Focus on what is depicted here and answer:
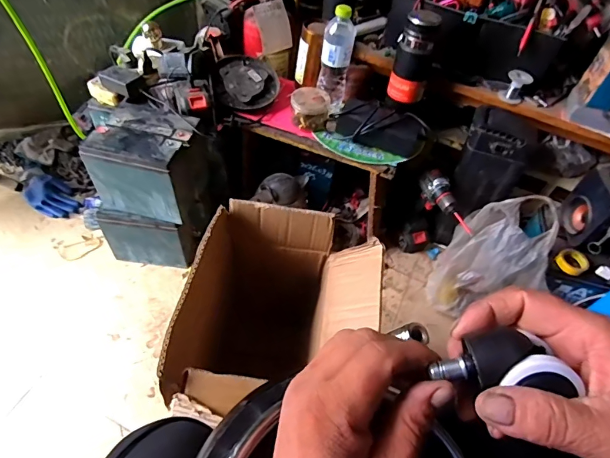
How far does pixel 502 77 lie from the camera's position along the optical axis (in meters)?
0.90

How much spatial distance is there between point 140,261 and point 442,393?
35.38 inches

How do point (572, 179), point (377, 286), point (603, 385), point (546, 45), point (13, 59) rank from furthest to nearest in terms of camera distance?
1. point (13, 59)
2. point (572, 179)
3. point (546, 45)
4. point (377, 286)
5. point (603, 385)

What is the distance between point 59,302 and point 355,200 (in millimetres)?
758

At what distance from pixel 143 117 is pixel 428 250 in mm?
770

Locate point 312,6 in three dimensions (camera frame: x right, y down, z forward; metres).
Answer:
(0.021, -0.615, 1.131)

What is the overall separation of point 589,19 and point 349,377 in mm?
897

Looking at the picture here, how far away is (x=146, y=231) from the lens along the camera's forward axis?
0.90 m

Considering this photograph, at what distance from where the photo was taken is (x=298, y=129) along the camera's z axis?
915mm

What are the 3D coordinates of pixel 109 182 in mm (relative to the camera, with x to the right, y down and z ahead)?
(-395, -93, 826)

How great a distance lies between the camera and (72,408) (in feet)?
2.61

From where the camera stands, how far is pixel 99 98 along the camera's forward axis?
0.91m

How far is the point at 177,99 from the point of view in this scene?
874 mm

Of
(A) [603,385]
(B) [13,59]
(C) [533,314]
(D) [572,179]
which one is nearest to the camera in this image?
(A) [603,385]

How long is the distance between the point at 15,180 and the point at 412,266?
44.21 inches

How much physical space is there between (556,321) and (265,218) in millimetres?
444

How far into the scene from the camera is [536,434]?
20.2 centimetres

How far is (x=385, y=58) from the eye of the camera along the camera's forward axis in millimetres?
964

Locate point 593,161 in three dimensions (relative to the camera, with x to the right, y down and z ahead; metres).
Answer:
(0.678, -0.159, 0.958)

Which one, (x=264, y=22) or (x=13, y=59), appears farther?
(x=13, y=59)

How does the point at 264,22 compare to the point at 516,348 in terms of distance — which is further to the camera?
the point at 264,22

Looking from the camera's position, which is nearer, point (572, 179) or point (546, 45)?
point (546, 45)

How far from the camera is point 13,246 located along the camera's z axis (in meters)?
1.02
